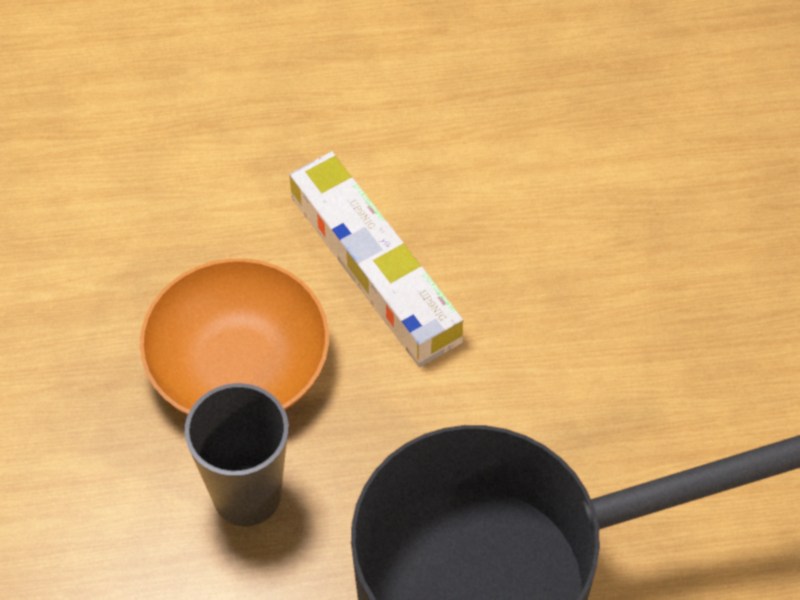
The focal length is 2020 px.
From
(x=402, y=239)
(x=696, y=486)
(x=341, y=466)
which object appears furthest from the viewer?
(x=402, y=239)

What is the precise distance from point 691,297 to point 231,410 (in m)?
0.385

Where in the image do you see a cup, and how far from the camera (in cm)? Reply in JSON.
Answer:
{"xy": [239, 444], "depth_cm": 148.4}

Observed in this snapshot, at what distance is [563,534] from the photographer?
147.7 cm

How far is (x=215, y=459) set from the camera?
1479 millimetres

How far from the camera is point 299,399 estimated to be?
5.058ft

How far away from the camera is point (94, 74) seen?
1.701 meters

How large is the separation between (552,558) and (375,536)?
0.425 ft

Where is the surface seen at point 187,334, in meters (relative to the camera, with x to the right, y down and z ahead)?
(-0.164, 0.027, 1.562)

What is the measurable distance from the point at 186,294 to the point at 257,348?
69mm

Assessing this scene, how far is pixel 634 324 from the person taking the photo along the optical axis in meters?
1.575

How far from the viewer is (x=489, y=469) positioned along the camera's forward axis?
4.827 ft

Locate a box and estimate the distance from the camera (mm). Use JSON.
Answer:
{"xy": [376, 259], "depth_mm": 1563}

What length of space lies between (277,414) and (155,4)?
0.476 m

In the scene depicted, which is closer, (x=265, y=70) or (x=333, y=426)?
(x=333, y=426)

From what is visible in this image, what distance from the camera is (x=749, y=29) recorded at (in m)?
1.724

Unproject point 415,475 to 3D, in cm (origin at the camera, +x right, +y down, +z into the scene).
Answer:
(1.1, 12.6, 145.8)

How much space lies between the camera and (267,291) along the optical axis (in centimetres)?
156.9

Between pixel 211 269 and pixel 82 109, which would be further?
pixel 82 109
